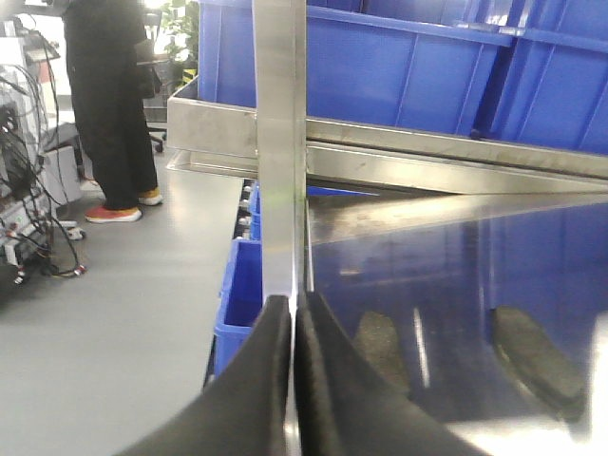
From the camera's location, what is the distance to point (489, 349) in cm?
35.5

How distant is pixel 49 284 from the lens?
1.911 metres

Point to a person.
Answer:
(109, 105)

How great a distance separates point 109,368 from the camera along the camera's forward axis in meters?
1.485

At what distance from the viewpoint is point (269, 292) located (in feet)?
2.282

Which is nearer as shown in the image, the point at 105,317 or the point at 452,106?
the point at 452,106

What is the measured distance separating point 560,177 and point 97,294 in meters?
1.692

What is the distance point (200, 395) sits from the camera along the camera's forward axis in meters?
0.078

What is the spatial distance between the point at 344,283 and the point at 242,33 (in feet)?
1.394

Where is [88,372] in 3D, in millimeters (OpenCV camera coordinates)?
(-639, 515, 1465)

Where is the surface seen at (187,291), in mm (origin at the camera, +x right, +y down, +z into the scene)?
(-427, 337, 1879)

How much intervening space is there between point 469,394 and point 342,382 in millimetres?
276

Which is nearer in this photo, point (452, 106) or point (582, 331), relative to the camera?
point (582, 331)

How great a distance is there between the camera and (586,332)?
374 mm

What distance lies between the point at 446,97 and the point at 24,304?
1.730m

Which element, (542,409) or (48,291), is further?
(48,291)

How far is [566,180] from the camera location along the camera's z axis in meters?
0.671

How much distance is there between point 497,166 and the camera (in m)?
0.681
